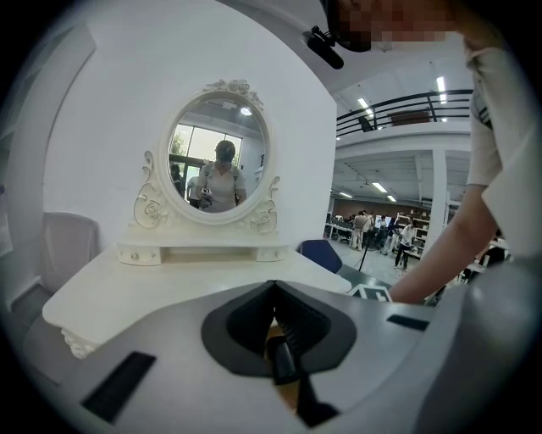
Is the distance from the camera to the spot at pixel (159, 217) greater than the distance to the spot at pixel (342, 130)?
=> Nope
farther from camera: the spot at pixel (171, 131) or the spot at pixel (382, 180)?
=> The spot at pixel (382, 180)
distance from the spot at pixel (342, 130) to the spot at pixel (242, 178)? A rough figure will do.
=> 12ft
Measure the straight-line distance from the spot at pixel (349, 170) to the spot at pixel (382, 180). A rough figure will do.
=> 4ft
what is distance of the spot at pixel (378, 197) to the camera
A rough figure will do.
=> 16ft
